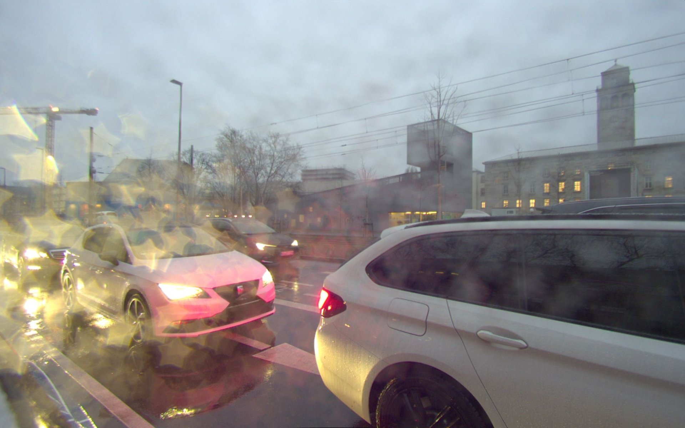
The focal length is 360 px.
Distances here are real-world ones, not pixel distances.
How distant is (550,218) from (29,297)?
1104 cm

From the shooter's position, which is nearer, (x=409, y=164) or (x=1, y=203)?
(x=409, y=164)

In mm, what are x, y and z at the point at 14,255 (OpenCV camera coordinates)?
(-8139, 1040, 8985)

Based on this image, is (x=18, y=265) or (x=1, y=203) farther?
(x=1, y=203)

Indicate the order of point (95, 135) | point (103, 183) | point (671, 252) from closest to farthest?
1. point (671, 252)
2. point (103, 183)
3. point (95, 135)

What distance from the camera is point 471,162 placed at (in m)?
49.0

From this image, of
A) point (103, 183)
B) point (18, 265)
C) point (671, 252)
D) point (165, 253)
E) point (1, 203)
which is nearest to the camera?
point (671, 252)

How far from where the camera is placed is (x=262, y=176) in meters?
73.7

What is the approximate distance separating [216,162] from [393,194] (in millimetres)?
33965

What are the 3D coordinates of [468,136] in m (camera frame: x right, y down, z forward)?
(17.94, -10.15, 48.62)

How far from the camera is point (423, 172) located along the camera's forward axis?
47588 mm

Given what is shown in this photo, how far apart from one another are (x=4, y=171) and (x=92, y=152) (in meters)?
30.4

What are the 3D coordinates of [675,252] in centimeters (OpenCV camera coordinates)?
(138, 16, 145)

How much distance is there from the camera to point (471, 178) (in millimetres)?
48915

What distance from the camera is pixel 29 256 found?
8.84m

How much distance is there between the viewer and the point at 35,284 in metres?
8.51

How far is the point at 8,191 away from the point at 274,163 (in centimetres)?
4315

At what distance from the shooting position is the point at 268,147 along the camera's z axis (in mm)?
77363

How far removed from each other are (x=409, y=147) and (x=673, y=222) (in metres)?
45.2

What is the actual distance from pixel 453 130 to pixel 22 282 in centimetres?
1226

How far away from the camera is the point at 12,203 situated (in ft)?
162

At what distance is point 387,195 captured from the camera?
155 feet
